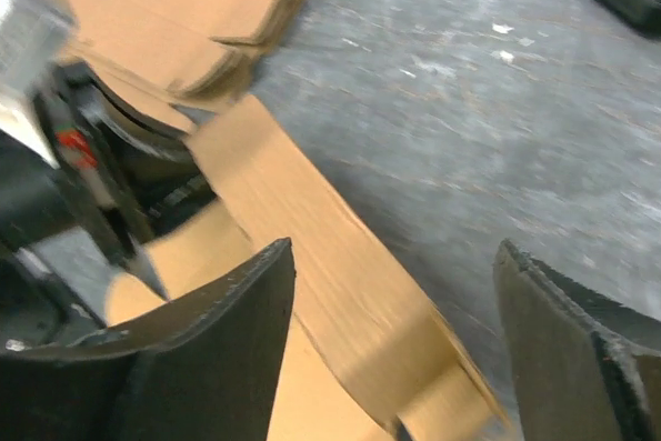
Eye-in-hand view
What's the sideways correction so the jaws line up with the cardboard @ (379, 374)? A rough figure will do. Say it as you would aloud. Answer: Left by seven millimetres
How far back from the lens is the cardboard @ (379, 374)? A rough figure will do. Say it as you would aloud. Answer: Two hundred two millimetres
